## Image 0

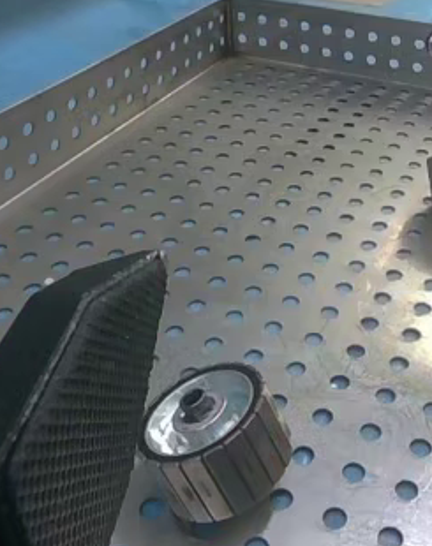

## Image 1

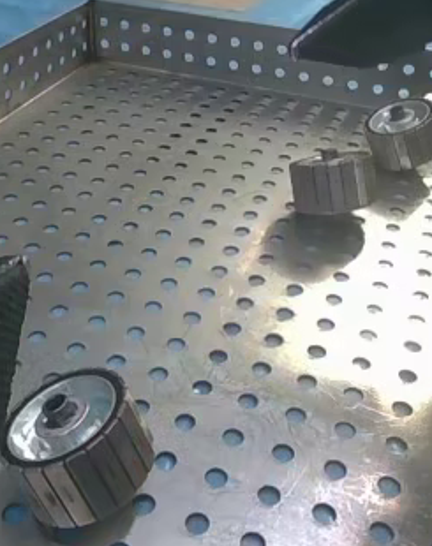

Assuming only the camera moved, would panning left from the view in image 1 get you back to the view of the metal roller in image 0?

yes

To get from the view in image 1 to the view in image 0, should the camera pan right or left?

left

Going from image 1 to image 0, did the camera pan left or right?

left

